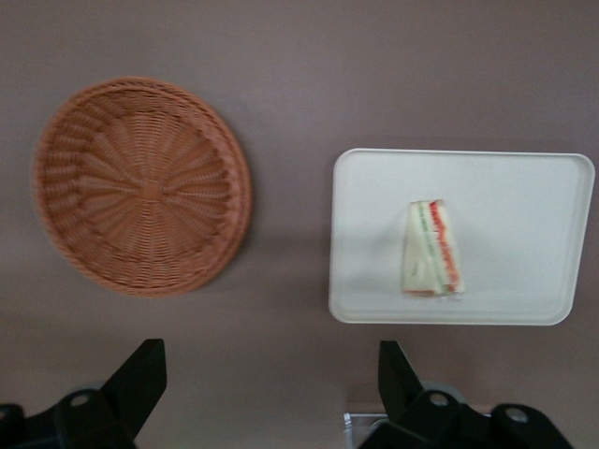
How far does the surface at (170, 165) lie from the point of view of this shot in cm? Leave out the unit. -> 51.6
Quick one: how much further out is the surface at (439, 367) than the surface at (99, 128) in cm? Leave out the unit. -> 8.6
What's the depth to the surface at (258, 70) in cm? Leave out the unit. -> 50.3
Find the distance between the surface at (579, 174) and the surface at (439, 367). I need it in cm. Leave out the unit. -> 36.0
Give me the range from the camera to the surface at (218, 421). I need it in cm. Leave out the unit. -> 60.4
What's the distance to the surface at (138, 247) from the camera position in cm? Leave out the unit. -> 53.7
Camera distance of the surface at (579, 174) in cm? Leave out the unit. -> 52.7
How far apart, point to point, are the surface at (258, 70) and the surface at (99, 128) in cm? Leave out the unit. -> 23.5
